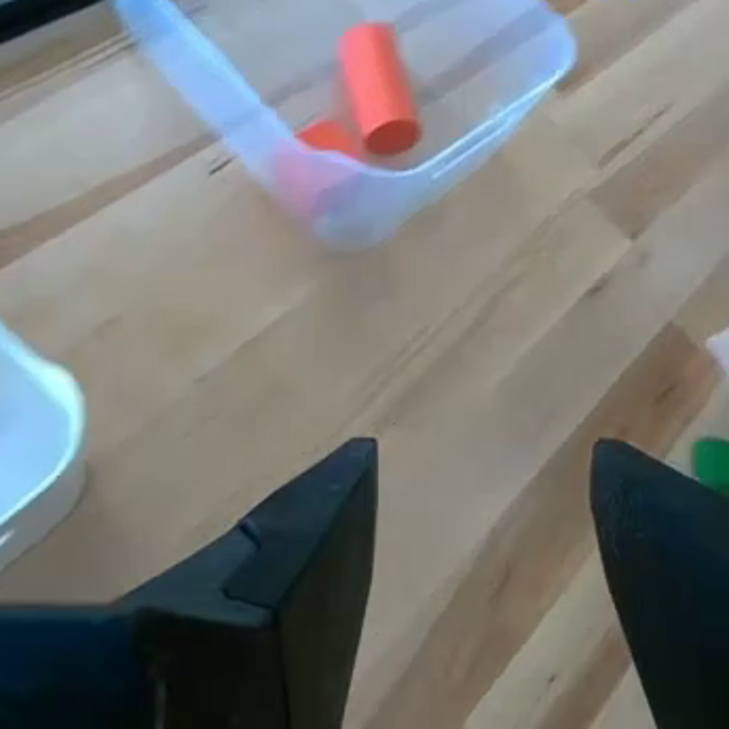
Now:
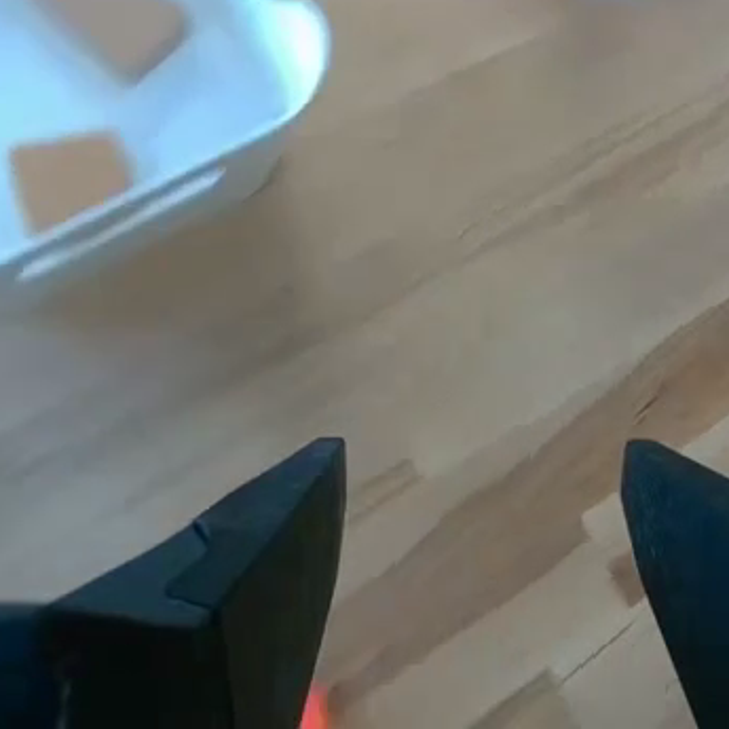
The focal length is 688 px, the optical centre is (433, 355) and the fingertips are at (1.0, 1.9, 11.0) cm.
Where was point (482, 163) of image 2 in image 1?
[284, 418]
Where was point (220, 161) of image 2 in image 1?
[3, 529]
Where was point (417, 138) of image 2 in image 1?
[216, 416]
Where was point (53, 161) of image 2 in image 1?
out of view
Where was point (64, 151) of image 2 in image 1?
out of view
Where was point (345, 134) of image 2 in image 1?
[145, 433]
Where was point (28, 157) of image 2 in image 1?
out of view
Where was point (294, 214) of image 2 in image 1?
[115, 521]
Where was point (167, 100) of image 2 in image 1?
out of view
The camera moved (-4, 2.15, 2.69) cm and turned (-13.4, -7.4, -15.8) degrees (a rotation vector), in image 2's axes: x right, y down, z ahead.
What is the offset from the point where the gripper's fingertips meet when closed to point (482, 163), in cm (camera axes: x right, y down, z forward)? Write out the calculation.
Match in image 1: (284, 418)
Lens distortion: small
Without the rotation = (284, 418) rotated by (13.4, 7.4, 15.8) degrees = (384, 228)
Shift in x = 384 - 482 = -98 px
Pixels from centre = 384 - 433 = -49 px
Depth = (focal length × move right - pixels from centre × move ahead) / shift = (688 × (-4) - (-49) × 2.69) / (-98) = (-2752 - (-131.81)) / (-98) = -2620.19 / (-98) = 26.7 cm
Right of the camera = (x - centre x) × depth / focal length = (482 - 433) × 26.7 / 688 = 1.9 cm
Down from the camera = (y - centre y) × depth / focal length = (163 - 355) × 26.7 / 688 = -7.5 cm
Offset = (right, down, depth) - fingertips = (1.9, -7.5, 26.7) - (1.0, 1.9, 11.0) = (0.9, -9.4, 15.7) cm
Is that point where the fingertips would close? no
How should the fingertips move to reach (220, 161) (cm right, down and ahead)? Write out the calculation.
Match in image 1: (3, 529)
Lens distortion: small
Without the rotation = (3, 529) rotated by (13.4, 7.4, 15.8) degrees = (114, 259)
Shift in x = 114 - 220 = -106 px
Pixels from centre = 114 - 433 = -319 px
Depth = (focal length × move right - pixels from centre × move ahead) / shift = (688 × (-4) - (-319) × 2.69) / (-106) = (-2752 - (-858.11)) / (-106) = -1893.89 / (-106) = 17.9 cm
Right of the camera = (x - centre x) × depth / focal length = (220 - 433) × 17.9 / 688 = -5.5 cm
Down from the camera = (y - centre y) × depth / focal length = (161 - 355) × 17.9 / 688 = -5.0 cm
Offset = (right, down, depth) - fingertips = (-5.5, -5.0, 17.9) - (1.0, 1.9, 11.0) = (-6.5, -6.9, 6.9) cm
Is that point where the fingertips would close? no
